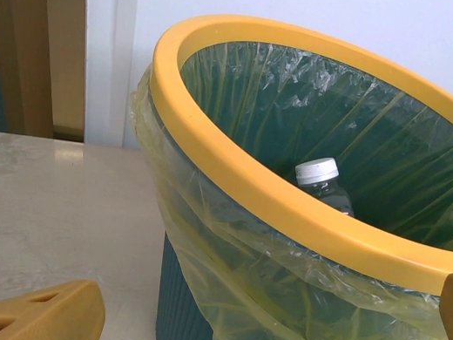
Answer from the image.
**Question:** Which way to the round yellow-rimmed bin at pixel (308, 291) from the tool tip, left or right?
**Answer:** right

**Question:** From the tips of the fingers, how far forward along the approach axis is the round yellow-rimmed bin at pixel (308, 291) in cm?
**Answer:** 3.3

